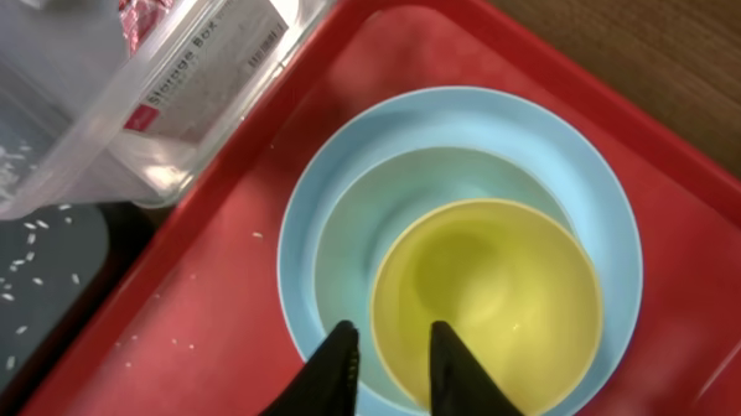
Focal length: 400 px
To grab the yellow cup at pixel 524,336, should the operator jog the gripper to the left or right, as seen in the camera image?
right
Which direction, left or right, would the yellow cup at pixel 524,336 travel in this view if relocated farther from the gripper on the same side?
right
